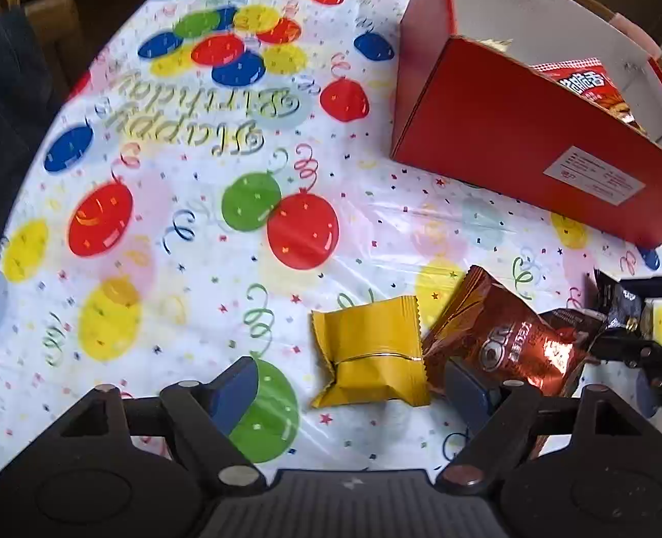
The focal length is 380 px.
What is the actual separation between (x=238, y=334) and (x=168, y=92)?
0.627ft

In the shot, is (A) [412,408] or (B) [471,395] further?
(A) [412,408]

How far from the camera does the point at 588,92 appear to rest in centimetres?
26.4

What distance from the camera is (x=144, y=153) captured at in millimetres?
226

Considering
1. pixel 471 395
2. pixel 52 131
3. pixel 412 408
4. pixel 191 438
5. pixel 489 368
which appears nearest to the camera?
pixel 191 438

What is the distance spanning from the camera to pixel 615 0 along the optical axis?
1.354m

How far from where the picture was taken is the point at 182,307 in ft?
0.633

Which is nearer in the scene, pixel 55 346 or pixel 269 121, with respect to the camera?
pixel 55 346

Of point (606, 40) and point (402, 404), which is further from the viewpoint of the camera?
point (606, 40)

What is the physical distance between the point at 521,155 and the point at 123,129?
0.273 metres

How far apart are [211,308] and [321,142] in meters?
0.132

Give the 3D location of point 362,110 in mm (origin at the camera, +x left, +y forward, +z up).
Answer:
(-22, 269, 118)

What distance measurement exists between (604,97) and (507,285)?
21.5cm

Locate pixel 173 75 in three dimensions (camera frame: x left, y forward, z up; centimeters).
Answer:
(12.7, 25.8, 15.3)

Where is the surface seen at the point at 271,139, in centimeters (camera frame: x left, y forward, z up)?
(4.0, 24.5, 8.6)

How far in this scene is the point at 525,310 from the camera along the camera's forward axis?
0.167 meters

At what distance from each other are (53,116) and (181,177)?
1.029 ft

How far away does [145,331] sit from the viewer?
185mm

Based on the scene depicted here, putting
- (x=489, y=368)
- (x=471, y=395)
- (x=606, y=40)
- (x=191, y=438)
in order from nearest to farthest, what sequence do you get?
(x=191, y=438)
(x=471, y=395)
(x=489, y=368)
(x=606, y=40)

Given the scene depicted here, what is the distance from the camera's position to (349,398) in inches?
6.85

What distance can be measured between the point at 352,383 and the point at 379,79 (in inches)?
9.53

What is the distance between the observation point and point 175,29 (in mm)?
283

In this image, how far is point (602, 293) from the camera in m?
0.225
